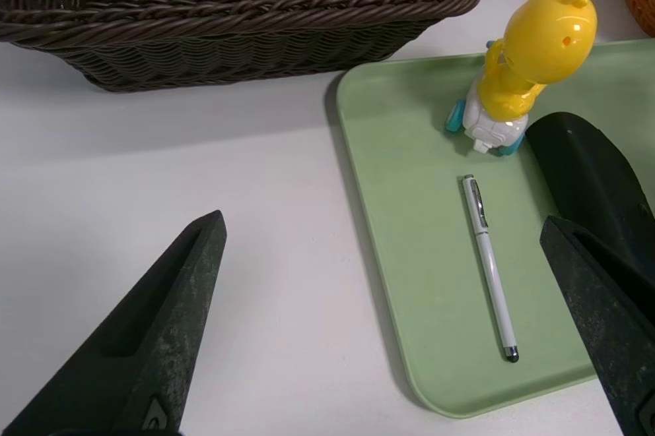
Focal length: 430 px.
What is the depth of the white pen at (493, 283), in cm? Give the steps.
Physical size ≈ 13.8 cm
Edge pixels: (467, 174), (512, 362)
Size in pixels = √((512 − 467)² + (362 − 174)²) = 193 px
Depth = focal length × physical size ÷ size in pixels = 430 × 13.8 ÷ 193 = 30.7 cm
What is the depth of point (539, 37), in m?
0.247
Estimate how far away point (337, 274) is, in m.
0.293
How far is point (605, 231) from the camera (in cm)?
29.7
